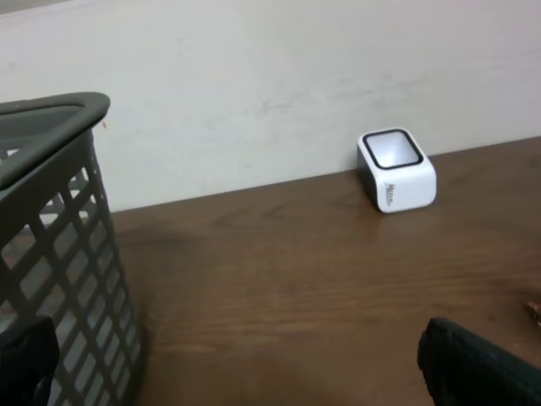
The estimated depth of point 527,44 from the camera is 64.4 centimeters.
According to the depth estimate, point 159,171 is 66.4 centimeters from the camera.
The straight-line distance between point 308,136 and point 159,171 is 27.5 centimeters.
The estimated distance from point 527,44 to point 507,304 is 46.2 centimeters.
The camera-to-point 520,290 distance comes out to 42.8 centimeters.
